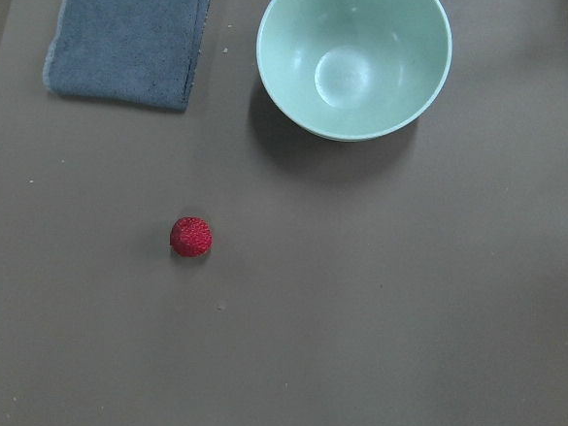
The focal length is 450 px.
Let me know the depth of the spot at pixel [328, 276]. No need to be exact. Say it as you would aloud.
Thirty-five centimetres.
what is distance of the spot at pixel [461, 229] to the camera
No need to be exact. Say it as you would aloud.
Thirty-four centimetres.
From where this photo was taken, how far away is the spot at pixel [52, 352]? No need to be exact. Say it as you would aloud.
Thirty-six centimetres.
Where along the depth axis is the spot at pixel [163, 18], counting from the camera? No need to be exact. Say it as you would aloud.
Thirty-seven centimetres.
What is the distance between the camera and the spot at pixel [222, 198]? No need to be exact. Say it as you would aloud.
Thirty-six centimetres.
Q: distance between the spot at pixel [163, 18] and the spot at pixel [328, 276]? No need to be exact. Say it as you would aloud.
Twenty-five centimetres.
Estimate depth: the spot at pixel [170, 362]. No need to be exact. Say it as you would aloud.
Thirty-five centimetres.
At what distance from the camera does the spot at pixel [350, 111] appear? No need to be exact. Say it as you would aloud.
Thirty-five centimetres.
